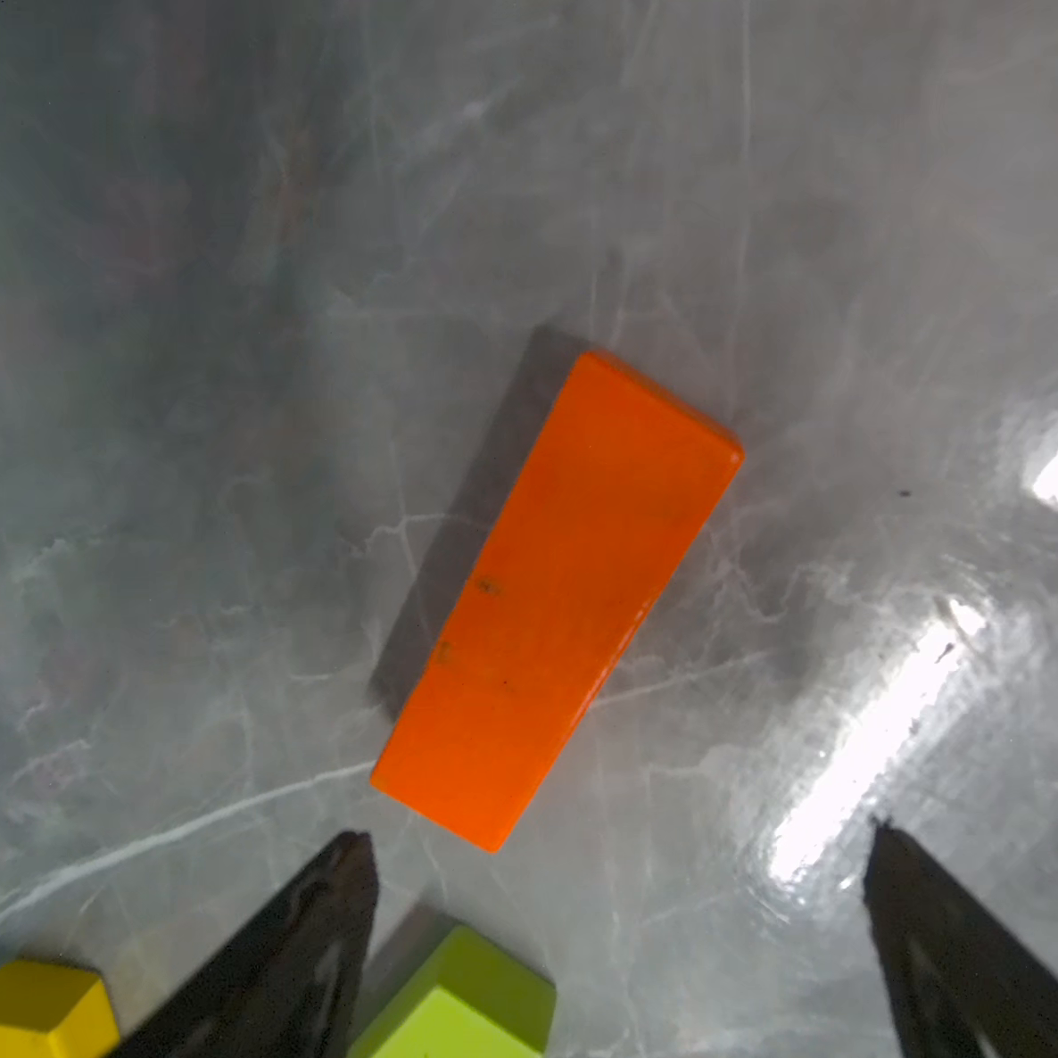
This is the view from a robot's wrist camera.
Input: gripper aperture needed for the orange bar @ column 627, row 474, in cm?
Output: About 2.9 cm.
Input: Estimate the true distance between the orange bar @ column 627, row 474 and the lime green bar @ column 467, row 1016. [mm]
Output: About 123 mm.
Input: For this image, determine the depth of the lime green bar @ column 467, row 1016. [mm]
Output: About 135 mm.
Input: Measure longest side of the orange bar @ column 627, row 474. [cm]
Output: About 9.0 cm.
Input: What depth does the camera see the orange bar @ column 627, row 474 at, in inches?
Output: About 3.8 in.
